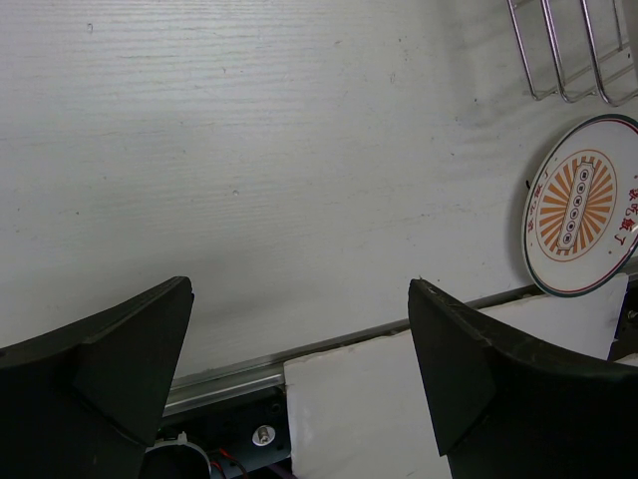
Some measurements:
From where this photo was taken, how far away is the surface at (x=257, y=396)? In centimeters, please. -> 31.7
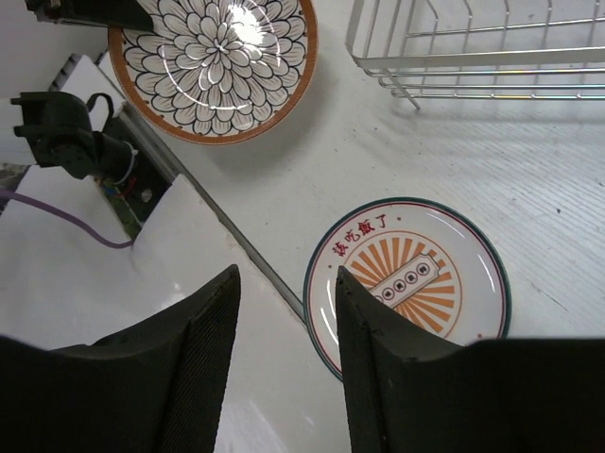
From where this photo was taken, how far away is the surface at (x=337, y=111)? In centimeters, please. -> 40.4
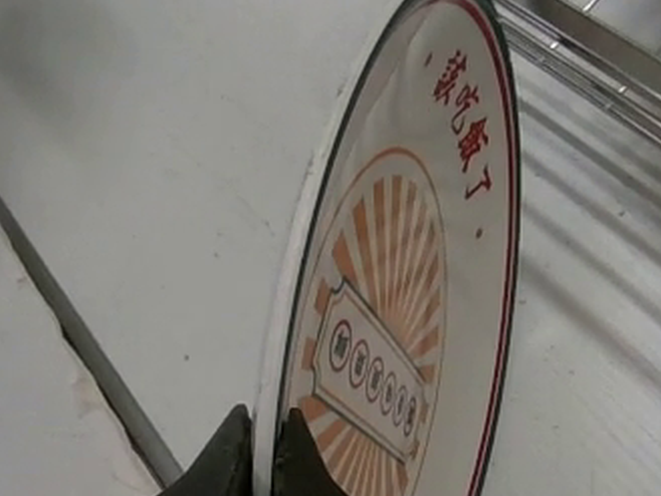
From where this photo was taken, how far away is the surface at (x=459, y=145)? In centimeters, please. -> 20.0
